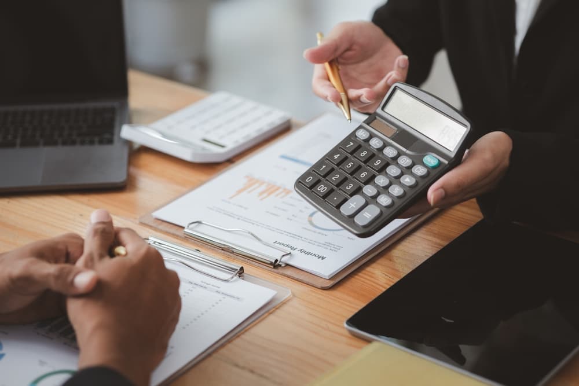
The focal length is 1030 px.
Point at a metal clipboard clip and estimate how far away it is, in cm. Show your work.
Location: (237, 247)
Endpoints: (185, 227), (285, 263)
Span in the image = √((285 − 185)² + (263 − 227)²) = 106 px
Real span ≈ 10.0 cm
Distance = focal length × real span ÷ span in the image = 1030 × 10.0 ÷ 106 = 97.2 cm
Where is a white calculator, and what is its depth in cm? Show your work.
Location: (211, 128)
Endpoints: (121, 136), (288, 118)
Span in the image = √((288 − 121)² + (136 − 118)²) = 168 px
Real span ≈ 19.5 cm
Distance = focal length × real span ÷ span in the image = 1030 × 19.5 ÷ 168 = 119.6 cm
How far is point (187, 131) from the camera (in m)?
1.187
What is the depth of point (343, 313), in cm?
89.9
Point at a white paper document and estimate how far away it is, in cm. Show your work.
Location: (278, 204)
Endpoints: (153, 213), (410, 220)
Span in the image = √((410 − 153)² + (220 − 213)²) = 257 px
Real span ≈ 25.9 cm
Distance = focal length × real span ÷ span in the image = 1030 × 25.9 ÷ 257 = 103.8 cm
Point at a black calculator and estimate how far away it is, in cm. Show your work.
Location: (387, 161)
Endpoints: (322, 211), (454, 109)
Span in the image = √((454 − 322)² + (211 − 109)²) = 167 px
Real span ≈ 15.5 cm
Distance = focal length × real span ÷ span in the image = 1030 × 15.5 ÷ 167 = 95.6 cm
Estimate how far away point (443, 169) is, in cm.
92.6
